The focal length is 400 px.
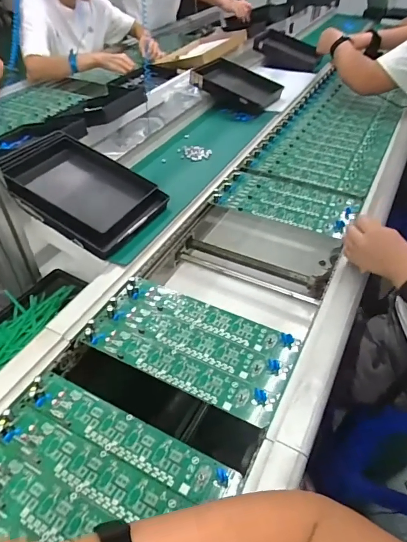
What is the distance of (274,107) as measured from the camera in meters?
1.16

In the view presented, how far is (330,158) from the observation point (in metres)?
0.96

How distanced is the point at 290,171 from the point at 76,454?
72.2 centimetres

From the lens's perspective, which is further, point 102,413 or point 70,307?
point 70,307

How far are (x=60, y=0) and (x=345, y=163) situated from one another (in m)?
1.23

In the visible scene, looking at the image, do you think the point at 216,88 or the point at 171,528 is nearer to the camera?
the point at 171,528

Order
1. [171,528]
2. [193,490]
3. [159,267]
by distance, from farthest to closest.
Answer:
[159,267] → [193,490] → [171,528]

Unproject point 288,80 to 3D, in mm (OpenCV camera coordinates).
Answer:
(282, -631, 1312)

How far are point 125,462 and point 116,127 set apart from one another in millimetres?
902

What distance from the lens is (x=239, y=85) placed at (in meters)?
1.19

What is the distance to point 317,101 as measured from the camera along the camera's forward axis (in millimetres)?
1214

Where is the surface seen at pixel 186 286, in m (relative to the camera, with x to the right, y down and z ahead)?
(-0.035, 0.032, 0.821)

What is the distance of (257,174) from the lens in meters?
0.91

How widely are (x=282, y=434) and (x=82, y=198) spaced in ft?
2.00

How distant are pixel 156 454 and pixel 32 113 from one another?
3.607 ft

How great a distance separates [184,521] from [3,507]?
0.21 meters

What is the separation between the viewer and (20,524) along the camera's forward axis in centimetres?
39.4

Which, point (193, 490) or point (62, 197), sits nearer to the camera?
point (193, 490)

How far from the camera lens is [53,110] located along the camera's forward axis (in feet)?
3.92

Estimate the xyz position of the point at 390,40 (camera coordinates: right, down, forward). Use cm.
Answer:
(67.5, -82.9, 142.5)

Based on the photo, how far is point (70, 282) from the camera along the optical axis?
783 mm

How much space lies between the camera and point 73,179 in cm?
82.3

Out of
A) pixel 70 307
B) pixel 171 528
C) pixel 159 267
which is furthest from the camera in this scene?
pixel 159 267
